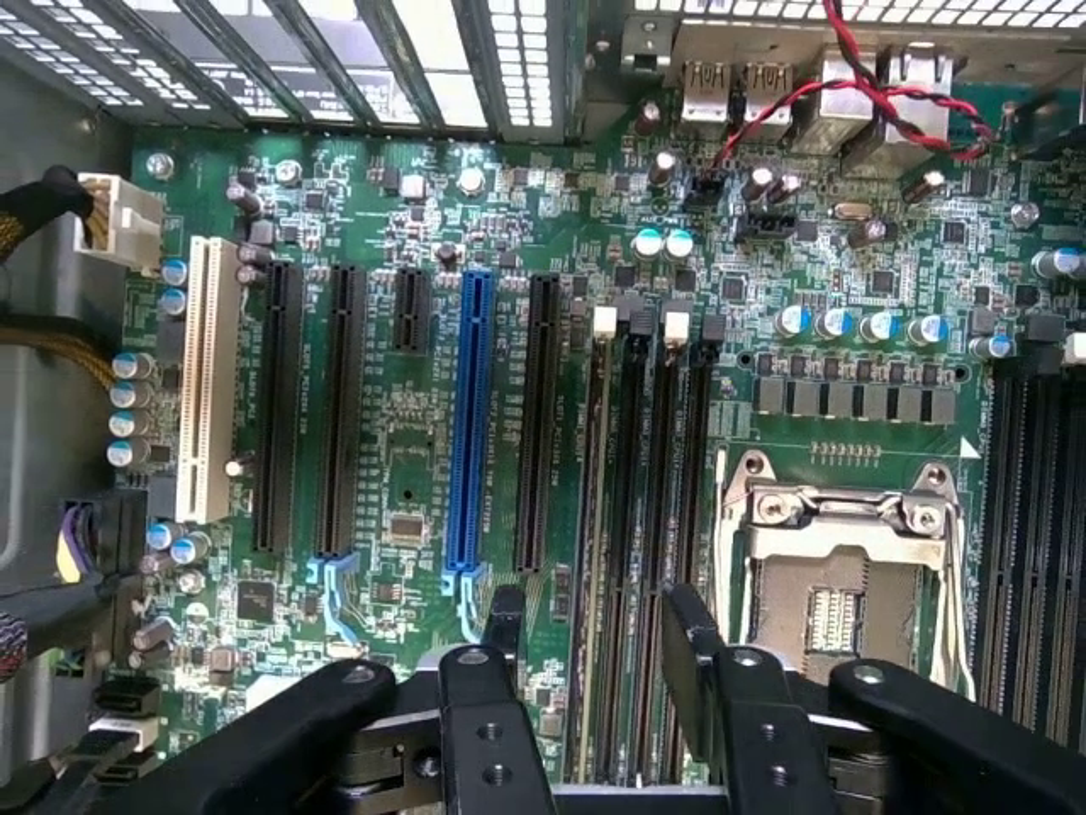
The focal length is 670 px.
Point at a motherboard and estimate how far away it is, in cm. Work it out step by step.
Position in the image: (604, 372)
Opposite edges: (116, 415), (986, 473)
Size in the image = √((986 - 116)² + (473 - 415)²) = 872 px
Actual size ≈ 26.8 cm
Depth = focal length × actual size / size in the image = 670 × 26.8 / 872 = 20.6 cm
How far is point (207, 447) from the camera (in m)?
0.197
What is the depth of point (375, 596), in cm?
21.0
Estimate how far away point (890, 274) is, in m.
0.203
